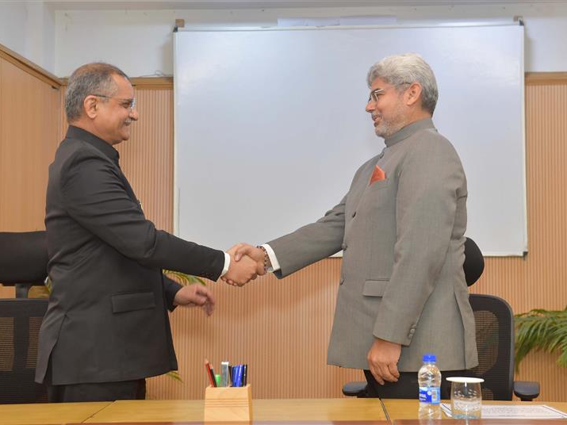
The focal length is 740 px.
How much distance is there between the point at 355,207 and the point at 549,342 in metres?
2.04

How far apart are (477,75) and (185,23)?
1.75 m

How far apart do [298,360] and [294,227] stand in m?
0.78

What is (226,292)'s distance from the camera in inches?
170

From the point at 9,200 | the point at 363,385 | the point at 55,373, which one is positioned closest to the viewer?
the point at 55,373

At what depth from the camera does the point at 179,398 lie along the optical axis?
4296mm

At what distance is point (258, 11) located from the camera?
4.44 m

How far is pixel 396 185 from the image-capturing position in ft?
7.80

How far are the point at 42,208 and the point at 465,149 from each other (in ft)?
7.95

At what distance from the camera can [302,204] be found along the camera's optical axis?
4.26m

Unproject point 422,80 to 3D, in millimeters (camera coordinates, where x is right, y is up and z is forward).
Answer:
(462, 440, 2459)

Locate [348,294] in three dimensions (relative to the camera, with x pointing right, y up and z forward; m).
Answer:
(0.21, -0.27, 2.40)

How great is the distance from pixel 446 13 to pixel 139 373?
3014 mm

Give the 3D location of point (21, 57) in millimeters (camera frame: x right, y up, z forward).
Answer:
(-1380, 818, 3878)

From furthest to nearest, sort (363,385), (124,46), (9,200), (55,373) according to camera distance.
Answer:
(124,46) > (9,200) > (363,385) > (55,373)

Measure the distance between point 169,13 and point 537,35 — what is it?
2187 millimetres

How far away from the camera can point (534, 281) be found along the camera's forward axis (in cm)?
423

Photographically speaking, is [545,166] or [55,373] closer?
[55,373]

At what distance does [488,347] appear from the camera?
2.91 m

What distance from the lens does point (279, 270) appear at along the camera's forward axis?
2867 mm

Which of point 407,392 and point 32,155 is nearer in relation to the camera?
point 407,392

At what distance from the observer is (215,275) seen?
2654mm
